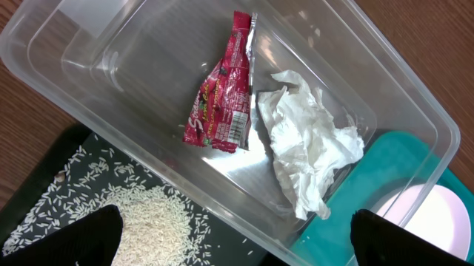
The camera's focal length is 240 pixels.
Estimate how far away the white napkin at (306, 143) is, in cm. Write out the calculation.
True size ≈ 9.2 cm
Edge pixels: (273, 152), (356, 131)
Size in pixels = sqrt((356 - 273)^2 + (152 - 131)^2) = 86 px
Depth = focal length * true size / size in pixels = 240 * 9.2 / 86 = 25.7 cm
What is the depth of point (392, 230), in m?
0.074
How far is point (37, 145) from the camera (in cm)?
23.5
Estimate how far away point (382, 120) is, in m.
0.303
